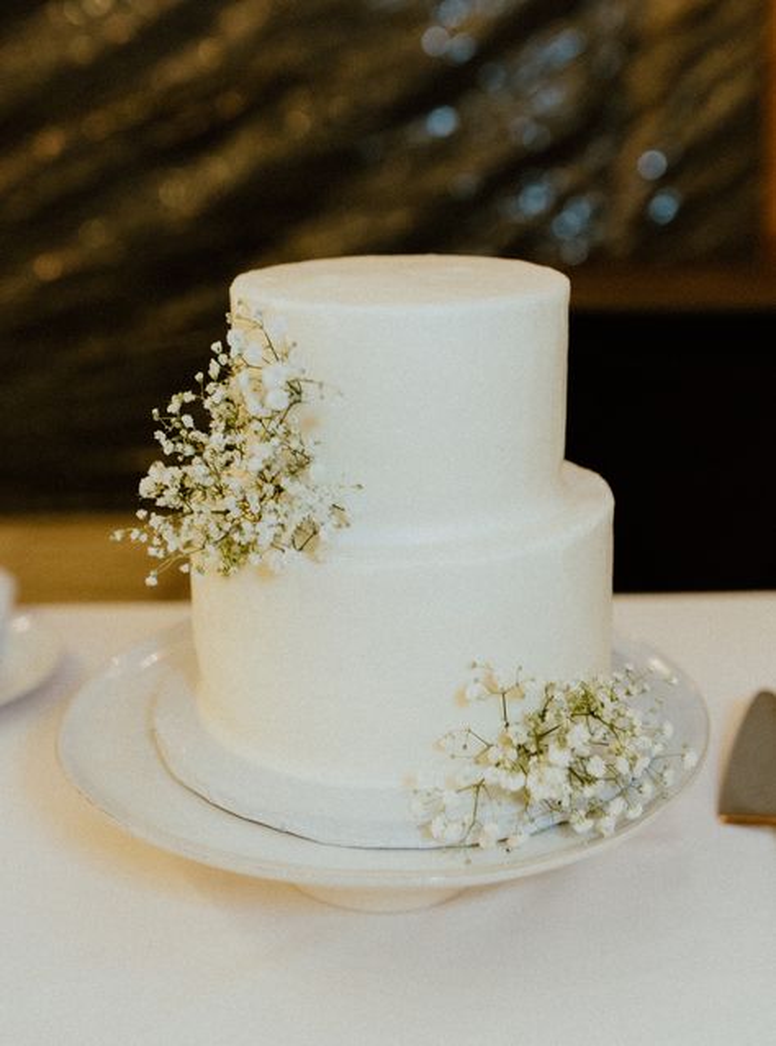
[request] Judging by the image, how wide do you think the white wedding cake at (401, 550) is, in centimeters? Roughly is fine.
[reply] ~19 centimeters
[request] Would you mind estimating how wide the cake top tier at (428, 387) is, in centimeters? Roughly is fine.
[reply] ~16 centimeters
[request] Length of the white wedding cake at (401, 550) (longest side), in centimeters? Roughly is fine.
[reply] ~29 centimeters
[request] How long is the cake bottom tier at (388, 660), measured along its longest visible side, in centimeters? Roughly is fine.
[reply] ~23 centimeters
